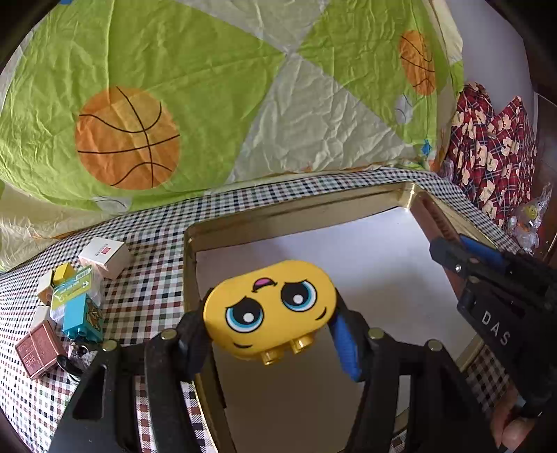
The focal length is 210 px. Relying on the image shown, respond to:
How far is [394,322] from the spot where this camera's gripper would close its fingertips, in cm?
10.6

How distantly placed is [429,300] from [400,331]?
0.160 feet

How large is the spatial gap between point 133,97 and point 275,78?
7.49 inches

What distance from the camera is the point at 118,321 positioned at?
0.156m

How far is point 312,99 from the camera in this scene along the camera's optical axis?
26.4cm

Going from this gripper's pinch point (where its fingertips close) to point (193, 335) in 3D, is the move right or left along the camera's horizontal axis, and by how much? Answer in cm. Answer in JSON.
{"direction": "left", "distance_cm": 3.1}

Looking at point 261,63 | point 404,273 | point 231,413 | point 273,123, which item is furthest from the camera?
point 273,123

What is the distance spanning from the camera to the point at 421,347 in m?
0.065

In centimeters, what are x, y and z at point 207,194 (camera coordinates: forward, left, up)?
(32.9, 10.4, 7.0)

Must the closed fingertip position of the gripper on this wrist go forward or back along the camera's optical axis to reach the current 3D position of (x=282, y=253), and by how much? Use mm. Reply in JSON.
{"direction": "forward", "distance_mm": 80}

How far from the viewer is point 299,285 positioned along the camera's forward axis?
0.098m

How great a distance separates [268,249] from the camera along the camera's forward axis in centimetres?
21.5

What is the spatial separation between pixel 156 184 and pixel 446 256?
0.338m

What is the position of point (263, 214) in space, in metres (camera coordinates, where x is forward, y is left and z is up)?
(0.205, 0.008, 0.023)

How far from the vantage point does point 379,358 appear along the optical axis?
2.36 inches

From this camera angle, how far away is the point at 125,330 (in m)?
0.149

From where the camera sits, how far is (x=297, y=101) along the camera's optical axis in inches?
10.26

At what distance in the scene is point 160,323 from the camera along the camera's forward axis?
0.522ft

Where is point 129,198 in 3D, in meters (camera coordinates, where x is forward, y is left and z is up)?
(0.275, 0.222, 0.062)

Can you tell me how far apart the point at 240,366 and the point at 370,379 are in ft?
0.335

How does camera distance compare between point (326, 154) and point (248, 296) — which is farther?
point (326, 154)

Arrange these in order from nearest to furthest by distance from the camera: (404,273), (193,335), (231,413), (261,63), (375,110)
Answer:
1. (193,335)
2. (231,413)
3. (404,273)
4. (261,63)
5. (375,110)

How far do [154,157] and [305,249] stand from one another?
0.745 feet

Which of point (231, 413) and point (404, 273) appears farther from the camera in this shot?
point (404, 273)

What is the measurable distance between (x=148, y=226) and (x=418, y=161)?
569mm

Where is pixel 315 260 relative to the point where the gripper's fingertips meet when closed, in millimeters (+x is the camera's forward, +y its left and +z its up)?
(74, -43, 13)

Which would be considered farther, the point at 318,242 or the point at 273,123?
the point at 273,123
